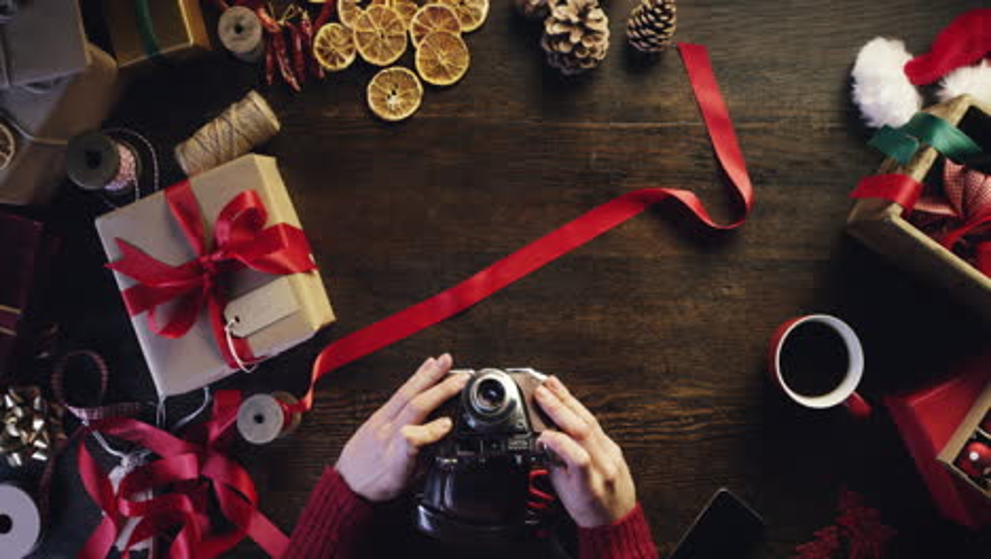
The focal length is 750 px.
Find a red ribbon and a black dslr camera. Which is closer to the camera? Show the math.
Red ribbon: pixel (560, 236), depth: about 78.7 cm
Black dslr camera: pixel (485, 460), depth: about 64.9 cm
Compare the depths: 64.9 < 78.7
Answer: black dslr camera
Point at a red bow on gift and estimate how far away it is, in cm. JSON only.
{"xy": [210, 263], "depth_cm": 69.4}
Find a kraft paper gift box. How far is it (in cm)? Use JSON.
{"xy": [242, 284], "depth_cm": 71.0}
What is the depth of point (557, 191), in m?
0.795
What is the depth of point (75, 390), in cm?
78.4
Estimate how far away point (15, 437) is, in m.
0.731
